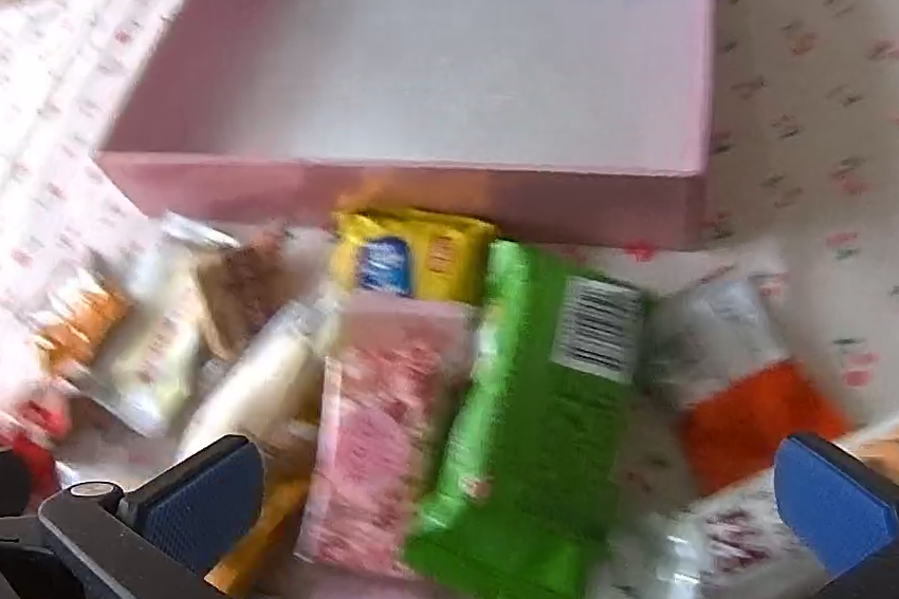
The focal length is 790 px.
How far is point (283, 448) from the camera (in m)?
0.236
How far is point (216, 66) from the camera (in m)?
0.376
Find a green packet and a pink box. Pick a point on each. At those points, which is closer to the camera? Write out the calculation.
Green packet: pixel (511, 529), depth ≈ 20.2 cm
Pink box: pixel (488, 43), depth ≈ 36.1 cm
Comparison: 20.2 < 36.1
Closer to the camera: green packet
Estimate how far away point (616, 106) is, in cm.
32.9
